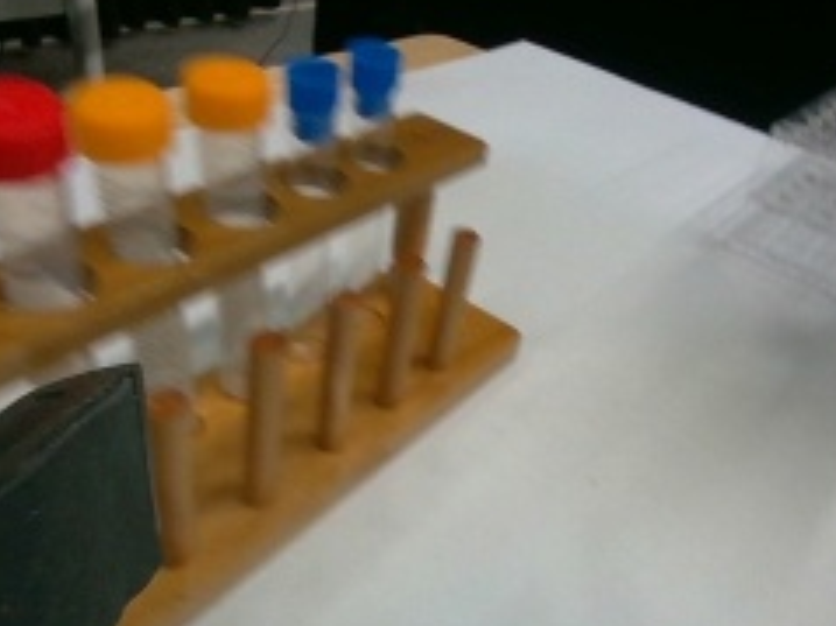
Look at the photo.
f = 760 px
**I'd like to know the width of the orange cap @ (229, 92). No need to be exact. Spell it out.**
Two centimetres.

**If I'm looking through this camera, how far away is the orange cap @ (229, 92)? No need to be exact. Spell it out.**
Eighteen centimetres.

